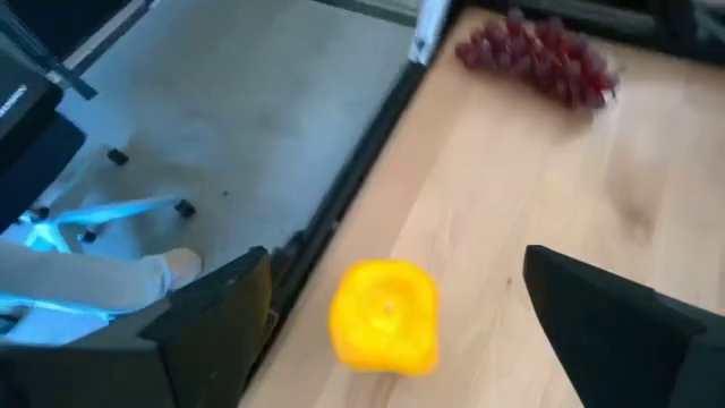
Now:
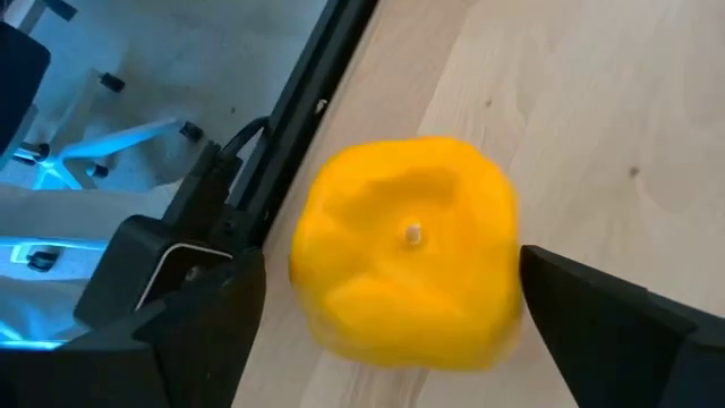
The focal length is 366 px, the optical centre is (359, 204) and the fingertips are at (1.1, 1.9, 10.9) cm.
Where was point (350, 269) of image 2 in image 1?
[358, 323]
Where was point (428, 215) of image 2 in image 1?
[400, 300]
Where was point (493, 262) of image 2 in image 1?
[424, 325]
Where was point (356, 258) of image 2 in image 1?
[361, 318]
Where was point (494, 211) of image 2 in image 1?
[429, 300]
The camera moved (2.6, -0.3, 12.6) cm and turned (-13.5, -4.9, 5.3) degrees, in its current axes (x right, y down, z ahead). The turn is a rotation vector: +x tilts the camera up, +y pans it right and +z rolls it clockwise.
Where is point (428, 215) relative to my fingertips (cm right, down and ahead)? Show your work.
Same point in image 1: (400, 300)
Lens distortion: small
Corrected for the turn = (400, 300) rotated by (13.5, 4.9, -5.3) degrees = (435, 207)
Parallax in y = 207 − 215 = -8 px, too small to triangulate
Depth ≈ 9.9 cm
Right of the camera = (x − centre x) × depth ÷ focal length = (428 − 359) × 9.9 ÷ 366 = 1.9 cm
Down from the camera = (y − centre y) × depth ÷ focal length = (215 − 204) × 9.9 ÷ 366 = 0.3 cm
From the fingertips = (right, down, depth) − fingertips = (1.9, 0.3, 9.9) − (1.1, 1.9, 10.9) = (0.8, -1.6, -1.0) cm
Is that point where the fingertips would close? no
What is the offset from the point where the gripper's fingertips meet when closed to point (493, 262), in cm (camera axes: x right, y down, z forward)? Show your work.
Same point in image 1: (424, 325)
Lens distortion: small
Corrected for the turn = (424, 325) rotated by (13.5, 4.9, -5.3) degrees = (460, 229)
Parallax in x = 460 − 493 = -33 px
Pixels from centre = 460 − 359 = 101 px
Depth = (focal length × move right − pixels from centre × move ahead) ÷ parallax = (366 × 2.6 − 101 × 12.6) ÷ (-33) = (951.6 − 1272.6) ÷ (-33) = -321 ÷ (-33) = 9.7 cm
Right of the camera = (x − centre x) × depth ÷ focal length = (493 − 359) × 9.7 ÷ 366 = 3.6 cm
Down from the camera = (y − centre y) × depth ÷ focal length = (262 − 204) × 9.7 ÷ 366 = 1.5 cm
From the fingertips = (right, down, depth) − fingertips = (3.6, 1.5, 9.7) − (1.1, 1.9, 10.9) = (2.5, -0.4, -1.2) cm
Is that point where the fingertips would close? maybe
